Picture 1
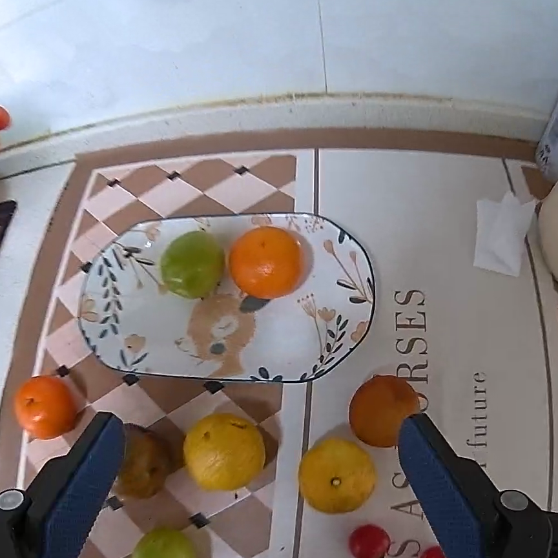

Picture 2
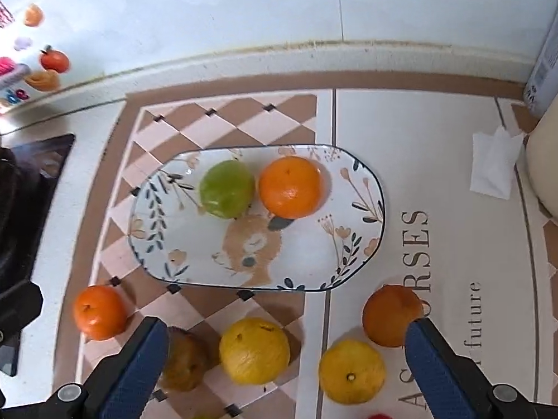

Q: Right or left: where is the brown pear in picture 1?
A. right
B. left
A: B. left
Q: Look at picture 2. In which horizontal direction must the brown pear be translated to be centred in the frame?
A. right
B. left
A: A. right
